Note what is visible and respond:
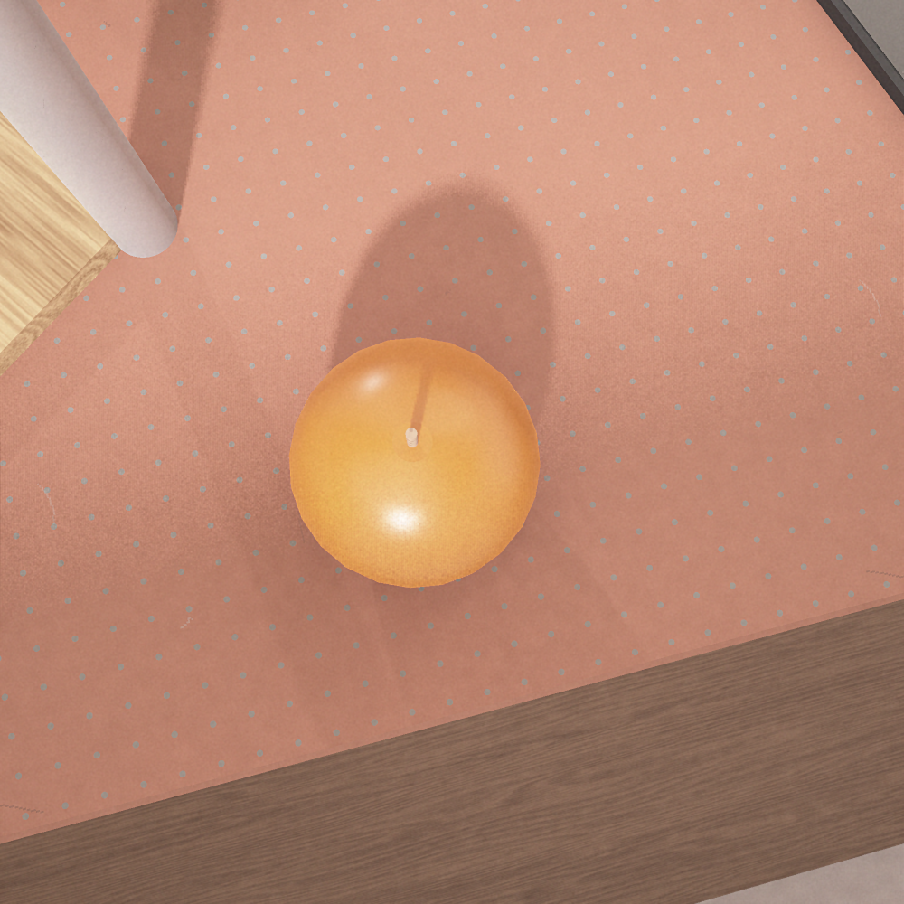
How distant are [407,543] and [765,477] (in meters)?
0.117

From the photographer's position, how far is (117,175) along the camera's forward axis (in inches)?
9.12

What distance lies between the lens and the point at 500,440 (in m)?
0.214

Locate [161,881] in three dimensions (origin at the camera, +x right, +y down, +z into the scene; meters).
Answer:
(-0.298, 0.440, 0.943)

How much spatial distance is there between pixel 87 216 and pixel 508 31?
5.57 inches

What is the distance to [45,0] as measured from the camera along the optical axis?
289mm

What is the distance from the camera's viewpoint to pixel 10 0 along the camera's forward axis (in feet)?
0.556

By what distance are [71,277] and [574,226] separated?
148 millimetres

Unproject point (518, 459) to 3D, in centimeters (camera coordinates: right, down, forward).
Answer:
(1.6, 0.2, 21.8)

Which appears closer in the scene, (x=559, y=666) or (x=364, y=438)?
(x=364, y=438)

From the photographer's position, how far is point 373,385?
214mm

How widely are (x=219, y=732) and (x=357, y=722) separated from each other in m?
0.038

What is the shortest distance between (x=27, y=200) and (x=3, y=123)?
2.6 centimetres

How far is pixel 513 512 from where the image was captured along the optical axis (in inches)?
8.67

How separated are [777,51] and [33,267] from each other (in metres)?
0.236

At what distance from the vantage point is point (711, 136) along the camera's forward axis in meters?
0.286

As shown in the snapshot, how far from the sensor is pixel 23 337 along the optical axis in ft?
0.869

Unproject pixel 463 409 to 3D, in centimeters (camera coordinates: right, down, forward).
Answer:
(0.3, -1.0, 21.2)

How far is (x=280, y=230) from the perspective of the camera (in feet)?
0.911

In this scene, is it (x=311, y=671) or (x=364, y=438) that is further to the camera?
(x=311, y=671)
